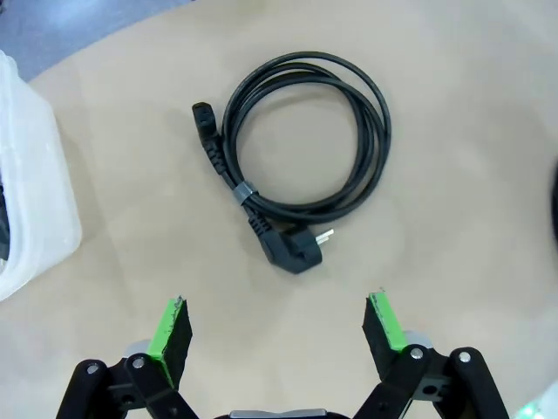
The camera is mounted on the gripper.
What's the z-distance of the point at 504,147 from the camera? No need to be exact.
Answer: 11 inches
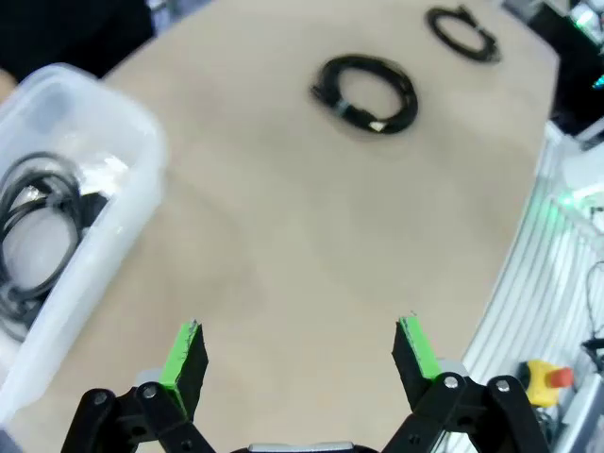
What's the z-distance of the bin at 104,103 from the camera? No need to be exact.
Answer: 10 inches
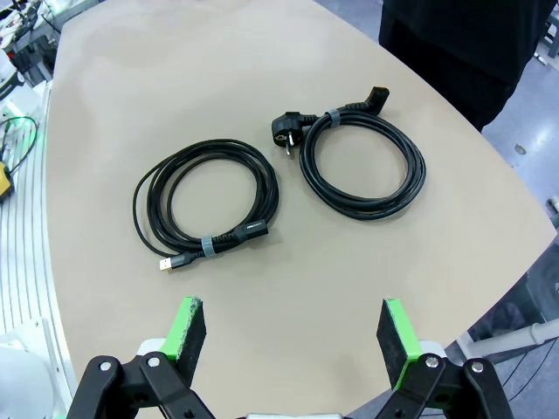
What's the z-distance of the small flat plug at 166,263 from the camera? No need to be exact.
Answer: 12 inches
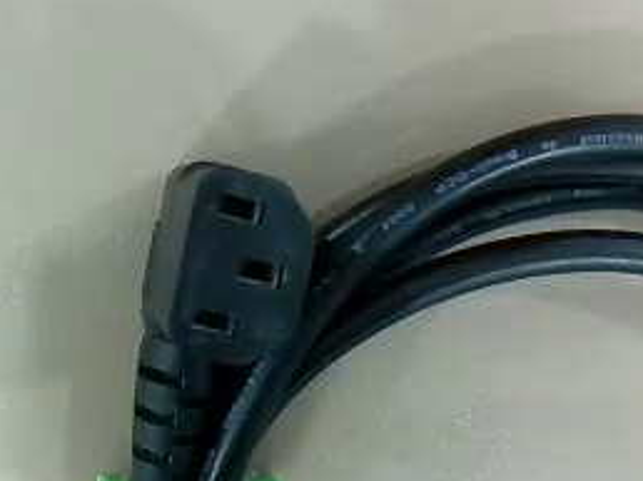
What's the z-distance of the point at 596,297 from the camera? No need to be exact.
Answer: 6 inches
